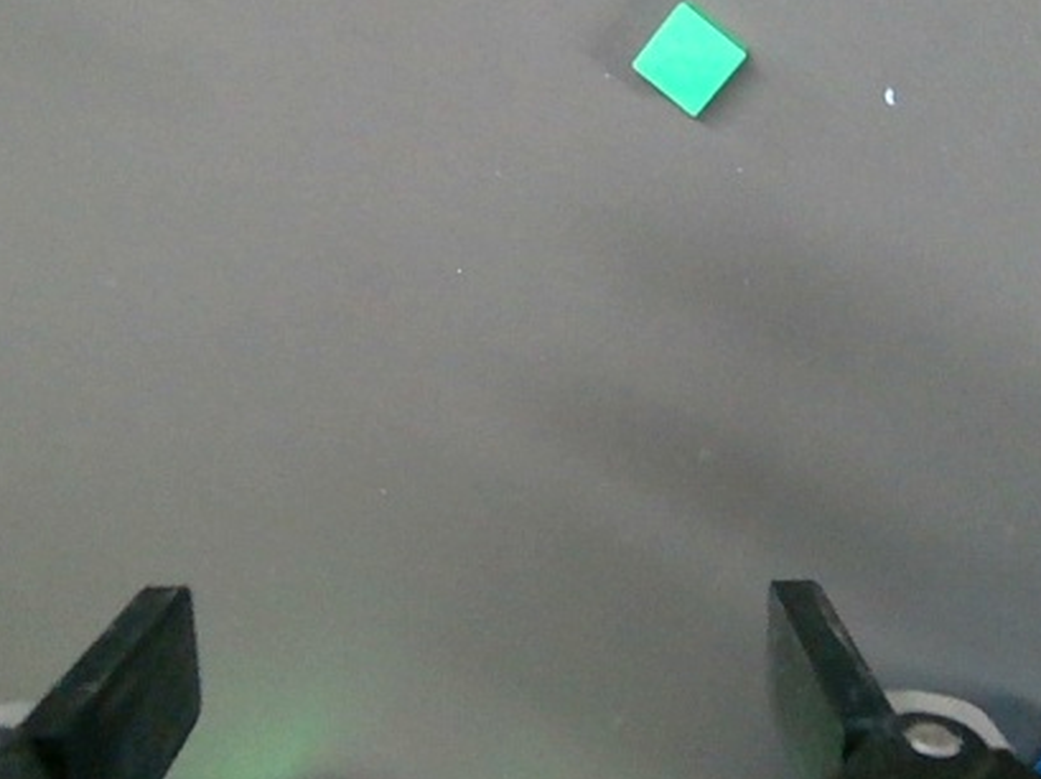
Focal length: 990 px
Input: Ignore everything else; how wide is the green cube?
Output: 3.8 centimeters
